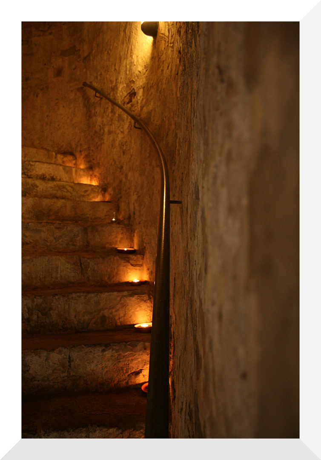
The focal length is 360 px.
Depth reading at the stone staircase, in feet? Number only. Answer: 7.3
